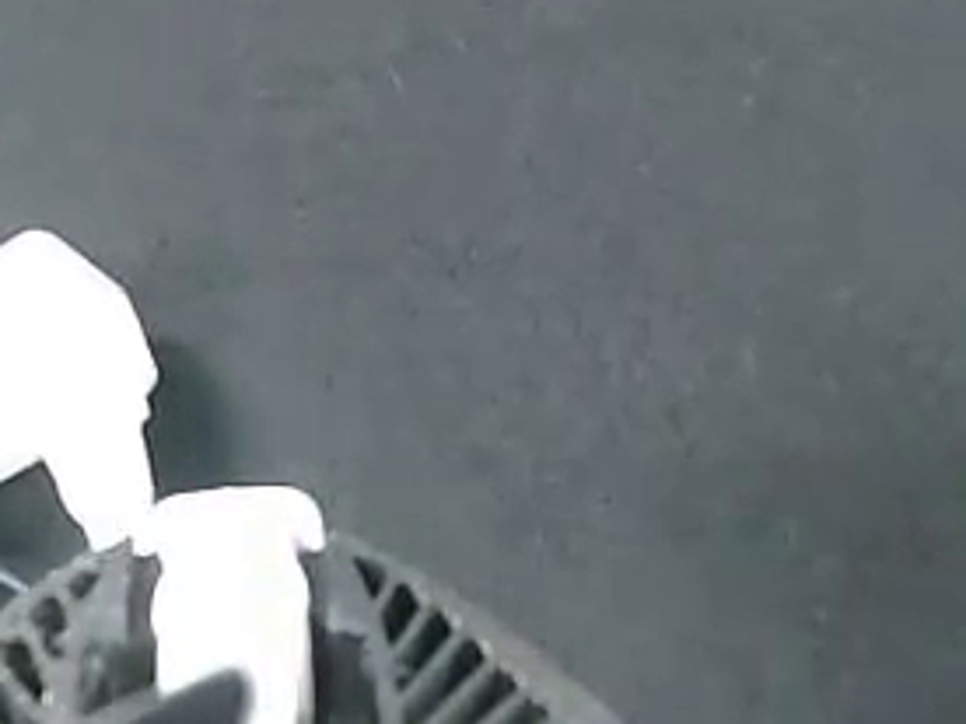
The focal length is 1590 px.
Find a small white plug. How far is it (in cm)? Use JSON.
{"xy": [236, 659], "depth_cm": 11.5}
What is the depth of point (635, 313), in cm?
24.9
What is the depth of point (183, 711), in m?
0.104
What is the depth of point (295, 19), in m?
0.288
